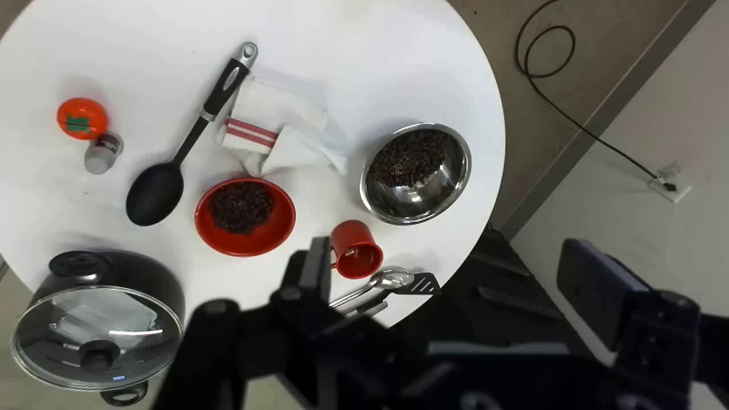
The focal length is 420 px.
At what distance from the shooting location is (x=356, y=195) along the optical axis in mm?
779

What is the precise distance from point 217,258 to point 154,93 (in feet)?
1.05

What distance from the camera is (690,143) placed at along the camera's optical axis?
1.39 metres

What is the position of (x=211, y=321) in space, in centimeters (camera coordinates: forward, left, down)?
(10.1, 3.7, 2.8)

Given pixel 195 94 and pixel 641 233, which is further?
pixel 641 233

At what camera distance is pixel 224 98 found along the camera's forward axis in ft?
2.02

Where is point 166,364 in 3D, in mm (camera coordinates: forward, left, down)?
(753, 354, 287)

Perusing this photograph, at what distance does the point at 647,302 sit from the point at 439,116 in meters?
0.65

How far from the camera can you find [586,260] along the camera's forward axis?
0.471 feet

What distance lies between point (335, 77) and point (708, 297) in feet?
4.19

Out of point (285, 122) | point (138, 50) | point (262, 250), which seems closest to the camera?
point (138, 50)

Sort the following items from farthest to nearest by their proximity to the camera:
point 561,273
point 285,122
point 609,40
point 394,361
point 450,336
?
point 609,40 > point 450,336 > point 285,122 > point 561,273 > point 394,361

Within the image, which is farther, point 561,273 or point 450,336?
point 450,336

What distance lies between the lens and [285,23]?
594 millimetres

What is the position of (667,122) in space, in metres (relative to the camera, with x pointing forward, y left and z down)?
(1.477, -1.075, -0.290)

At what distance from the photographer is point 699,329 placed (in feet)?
0.36

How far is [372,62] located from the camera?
0.65 meters

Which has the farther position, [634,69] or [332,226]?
[634,69]

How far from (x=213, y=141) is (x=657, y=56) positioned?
1.70m

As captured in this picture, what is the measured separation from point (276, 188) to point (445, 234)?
38.6cm

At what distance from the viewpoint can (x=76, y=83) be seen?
0.58m

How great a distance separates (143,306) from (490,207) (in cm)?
69.2

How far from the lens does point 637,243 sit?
4.705 ft
